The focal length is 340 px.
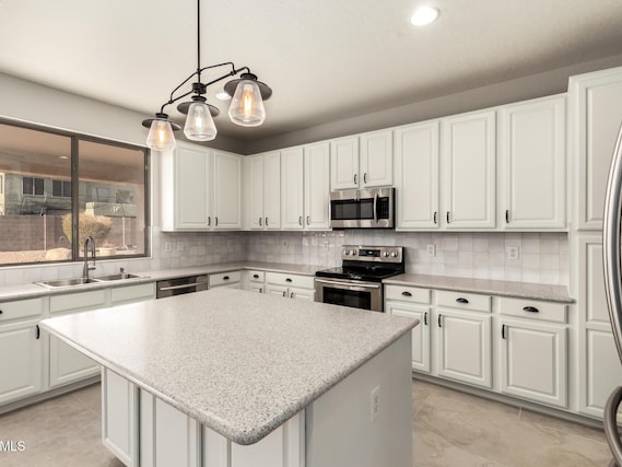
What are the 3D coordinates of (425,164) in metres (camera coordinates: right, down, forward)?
(1.08, -0.65, 3.21)

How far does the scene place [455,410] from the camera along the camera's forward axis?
2.60 meters

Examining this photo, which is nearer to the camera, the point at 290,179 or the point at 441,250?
the point at 441,250

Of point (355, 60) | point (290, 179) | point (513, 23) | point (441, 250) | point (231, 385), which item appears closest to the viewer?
point (231, 385)

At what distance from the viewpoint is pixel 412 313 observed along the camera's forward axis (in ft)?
9.85

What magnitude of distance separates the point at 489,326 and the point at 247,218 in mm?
3121

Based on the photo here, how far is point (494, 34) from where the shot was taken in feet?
7.68

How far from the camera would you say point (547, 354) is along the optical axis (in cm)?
247

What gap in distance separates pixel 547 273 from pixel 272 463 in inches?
110

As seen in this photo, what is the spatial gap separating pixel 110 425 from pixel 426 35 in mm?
3101

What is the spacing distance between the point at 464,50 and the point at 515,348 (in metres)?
2.26

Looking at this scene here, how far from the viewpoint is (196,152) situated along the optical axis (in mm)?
3988

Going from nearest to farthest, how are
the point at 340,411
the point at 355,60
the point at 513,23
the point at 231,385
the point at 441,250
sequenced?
1. the point at 231,385
2. the point at 340,411
3. the point at 513,23
4. the point at 355,60
5. the point at 441,250

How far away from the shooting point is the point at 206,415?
86cm

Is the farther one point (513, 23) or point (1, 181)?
point (1, 181)

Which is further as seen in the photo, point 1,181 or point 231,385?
point 1,181

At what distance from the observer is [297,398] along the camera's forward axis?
0.94 meters

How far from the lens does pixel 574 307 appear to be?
238cm

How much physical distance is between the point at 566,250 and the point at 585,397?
3.61 ft

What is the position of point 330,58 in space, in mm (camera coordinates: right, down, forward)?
(149, -1362, 2622)

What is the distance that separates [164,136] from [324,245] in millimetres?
2773

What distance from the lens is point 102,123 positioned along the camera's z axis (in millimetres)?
3405

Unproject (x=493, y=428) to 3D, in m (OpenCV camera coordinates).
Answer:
(1.26, 1.35, 2.38)
